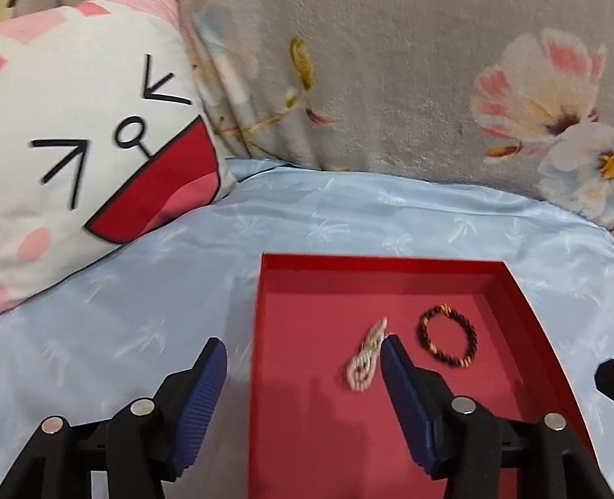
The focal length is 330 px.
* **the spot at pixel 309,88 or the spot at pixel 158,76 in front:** the spot at pixel 158,76
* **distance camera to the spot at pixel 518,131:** 354 millimetres
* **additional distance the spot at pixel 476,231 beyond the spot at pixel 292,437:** 170 millimetres
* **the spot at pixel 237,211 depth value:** 364 millimetres
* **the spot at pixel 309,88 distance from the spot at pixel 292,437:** 383 millimetres
